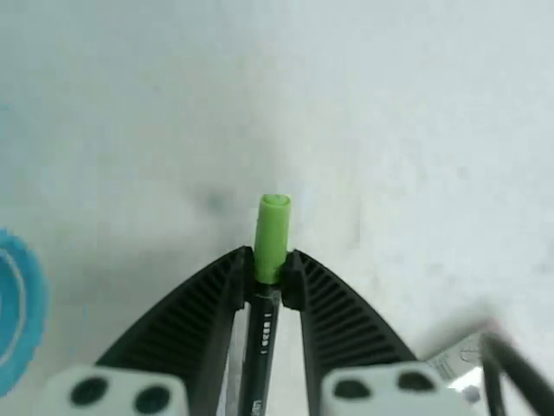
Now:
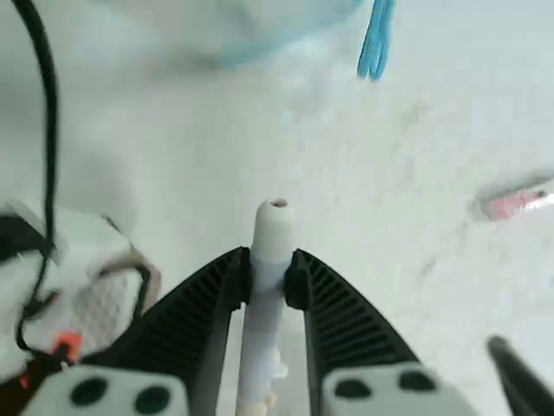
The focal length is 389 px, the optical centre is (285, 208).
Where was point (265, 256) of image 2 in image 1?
moved
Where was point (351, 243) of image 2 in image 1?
out of view
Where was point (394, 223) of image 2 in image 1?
out of view
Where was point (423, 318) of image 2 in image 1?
out of view
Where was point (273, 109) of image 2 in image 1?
out of view
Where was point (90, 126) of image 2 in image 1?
out of view
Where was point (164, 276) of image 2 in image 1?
out of view
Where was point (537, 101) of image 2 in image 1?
[431, 184]
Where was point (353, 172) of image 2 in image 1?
hidden
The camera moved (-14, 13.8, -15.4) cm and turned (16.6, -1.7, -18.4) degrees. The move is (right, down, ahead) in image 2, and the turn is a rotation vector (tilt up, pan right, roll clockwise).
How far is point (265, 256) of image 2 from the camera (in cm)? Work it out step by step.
Match in image 1: it moved, so can't triangulate
Estimated depth ~ 12.9 cm
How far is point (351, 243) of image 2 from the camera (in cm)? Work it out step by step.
Match in image 1: out of view, so can't triangulate
Estimated depth ~ 29.5 cm
